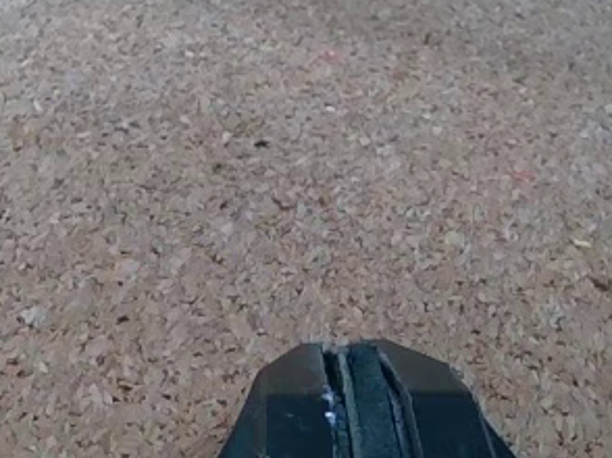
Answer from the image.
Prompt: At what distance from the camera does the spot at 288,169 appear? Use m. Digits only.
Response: 0.136

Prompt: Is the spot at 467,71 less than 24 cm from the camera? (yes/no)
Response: Yes.

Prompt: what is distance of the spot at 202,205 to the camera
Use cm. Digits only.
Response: 12.9

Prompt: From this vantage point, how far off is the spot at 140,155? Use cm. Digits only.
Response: 13.6

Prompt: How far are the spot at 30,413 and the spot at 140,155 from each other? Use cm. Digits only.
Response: 5.1

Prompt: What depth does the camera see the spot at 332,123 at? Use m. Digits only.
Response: 0.145

